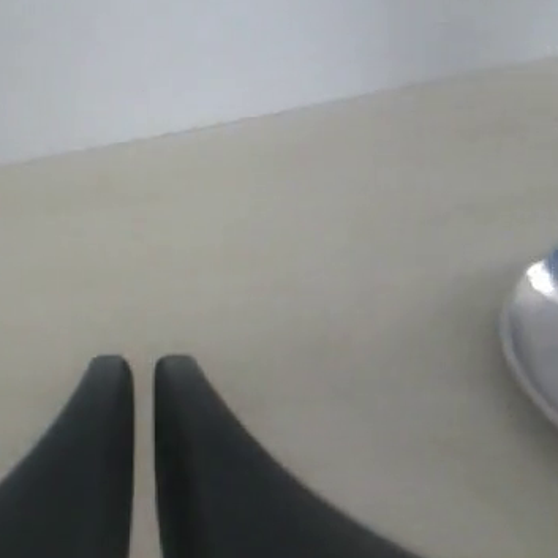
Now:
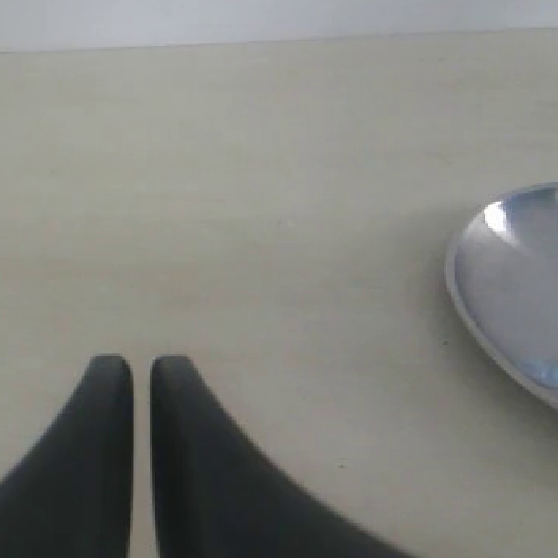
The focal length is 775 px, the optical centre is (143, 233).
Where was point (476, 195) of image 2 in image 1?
[518, 250]
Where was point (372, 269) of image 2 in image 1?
[422, 346]
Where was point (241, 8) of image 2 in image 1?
[248, 87]
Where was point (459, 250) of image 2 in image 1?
[513, 311]
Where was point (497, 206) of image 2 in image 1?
[546, 259]
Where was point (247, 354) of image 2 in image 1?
[305, 459]
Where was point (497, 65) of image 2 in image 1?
[517, 107]
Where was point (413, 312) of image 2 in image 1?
[473, 389]
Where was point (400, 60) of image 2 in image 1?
[417, 116]
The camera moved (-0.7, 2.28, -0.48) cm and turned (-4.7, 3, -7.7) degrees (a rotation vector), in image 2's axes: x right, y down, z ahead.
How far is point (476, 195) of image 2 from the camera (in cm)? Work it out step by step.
In image 1: (518, 250)
Lens distortion: small
Without the rotation = (518, 250) rotated by (4.7, -3, 7.7) degrees = (468, 233)
Parallax in y = 233 - 195 = 38 px
Pixels from centre = 233 - 233 = 0 px
Depth = (focal length * move down - pixels from centre * move ahead) / parallax = (775 * 2.28 - 0 * (-0.48)) / 38 = (1767 - 0) / 38 = 1767 / 38 = 46.5 cm
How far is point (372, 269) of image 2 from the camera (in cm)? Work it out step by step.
In image 1: (422, 346)
Lens distortion: small
Without the rotation = (422, 346) rotated by (4.7, -3, 7.7) degrees = (362, 313)
Parallax in y = 313 - 269 = 44 px
Pixels from centre = 313 - 233 = 80 px
Depth = (focal length * move down - pixels from centre * move ahead) / parallax = (775 * 2.28 - 80 * (-0.48)) / 44 = (1767 - (-38.4)) / 44 = 1805.4 / 44 = 41.0 cm
